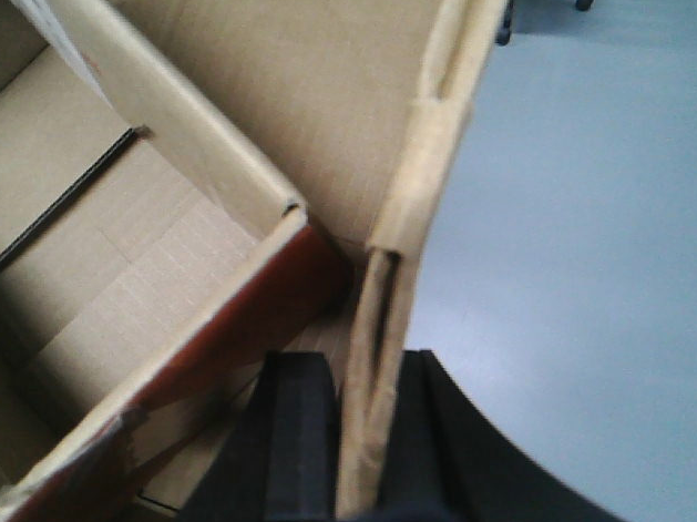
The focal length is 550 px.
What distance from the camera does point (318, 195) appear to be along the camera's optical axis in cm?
26.8

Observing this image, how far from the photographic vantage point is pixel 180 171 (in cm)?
28.9

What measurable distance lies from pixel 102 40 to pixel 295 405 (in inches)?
5.57

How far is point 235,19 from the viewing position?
296 mm

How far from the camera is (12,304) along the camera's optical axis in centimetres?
29.2

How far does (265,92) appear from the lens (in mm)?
286

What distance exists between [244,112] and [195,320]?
0.190 m

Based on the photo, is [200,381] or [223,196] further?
[223,196]

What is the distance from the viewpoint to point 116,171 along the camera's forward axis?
304 mm

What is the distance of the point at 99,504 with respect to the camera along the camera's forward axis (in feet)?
0.529

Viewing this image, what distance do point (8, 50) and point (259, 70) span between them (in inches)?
6.04

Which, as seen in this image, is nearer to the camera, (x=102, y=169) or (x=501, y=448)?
(x=501, y=448)

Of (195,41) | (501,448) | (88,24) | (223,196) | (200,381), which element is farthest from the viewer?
(195,41)

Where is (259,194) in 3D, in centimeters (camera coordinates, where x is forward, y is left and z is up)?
(14.1, 2.3, 1.7)

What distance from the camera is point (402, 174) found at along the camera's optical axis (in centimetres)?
8.6

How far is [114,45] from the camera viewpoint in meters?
0.166

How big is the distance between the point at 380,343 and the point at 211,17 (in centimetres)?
27.2

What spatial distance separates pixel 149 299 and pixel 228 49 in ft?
0.457

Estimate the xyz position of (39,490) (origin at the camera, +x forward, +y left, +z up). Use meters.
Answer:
(0.110, 0.061, -0.045)

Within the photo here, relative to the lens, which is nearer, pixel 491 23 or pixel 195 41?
pixel 491 23

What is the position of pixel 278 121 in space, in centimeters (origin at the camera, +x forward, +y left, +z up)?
(28.2, 3.6, 7.2)

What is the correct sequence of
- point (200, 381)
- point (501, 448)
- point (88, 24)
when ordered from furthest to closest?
1. point (88, 24)
2. point (200, 381)
3. point (501, 448)

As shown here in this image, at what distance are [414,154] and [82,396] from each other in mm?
250
